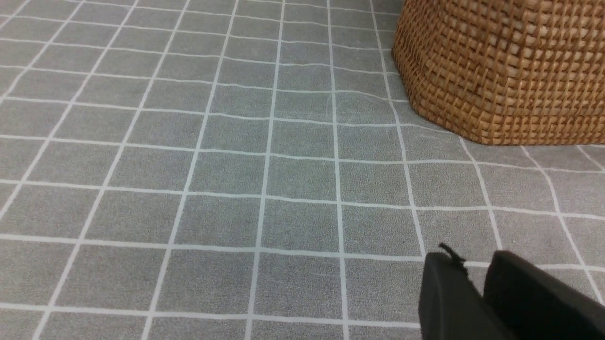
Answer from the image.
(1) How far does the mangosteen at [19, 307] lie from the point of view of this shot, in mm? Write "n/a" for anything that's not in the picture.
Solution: n/a
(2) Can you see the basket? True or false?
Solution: True
